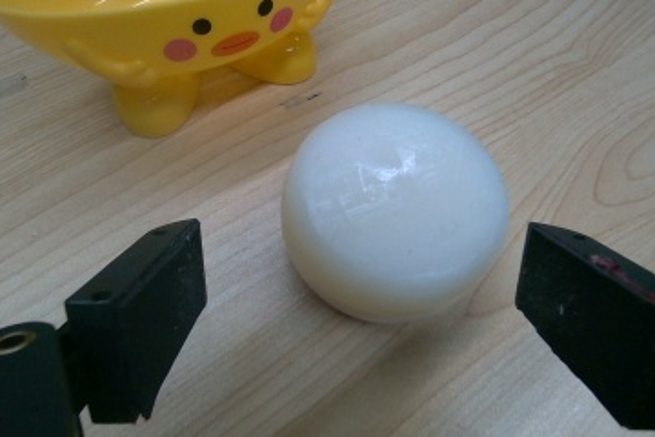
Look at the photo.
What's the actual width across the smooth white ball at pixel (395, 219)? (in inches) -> 2.5 inches or so.
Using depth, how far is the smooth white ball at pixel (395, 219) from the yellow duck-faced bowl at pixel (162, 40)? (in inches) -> Approximately 3.4 inches.
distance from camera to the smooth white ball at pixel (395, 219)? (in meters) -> 0.104 meters or so.
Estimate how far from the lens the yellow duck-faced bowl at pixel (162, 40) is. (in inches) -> Roughly 4.6 inches.
